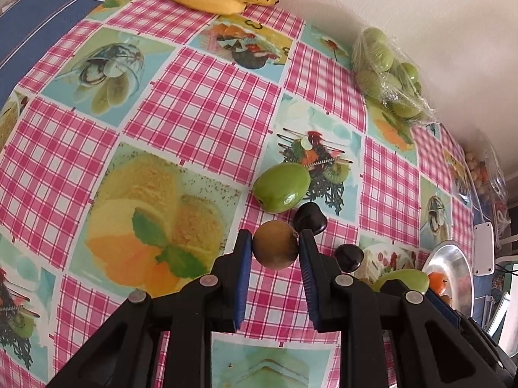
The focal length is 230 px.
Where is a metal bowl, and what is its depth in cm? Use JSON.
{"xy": [446, 260], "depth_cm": 27.4}
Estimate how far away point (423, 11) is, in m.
0.267
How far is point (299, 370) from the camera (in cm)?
15.8
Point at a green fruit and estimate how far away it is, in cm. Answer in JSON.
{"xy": [281, 187], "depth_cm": 17.8}
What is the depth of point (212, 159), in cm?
19.6
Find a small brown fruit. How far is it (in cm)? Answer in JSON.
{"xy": [274, 239], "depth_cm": 11.5}
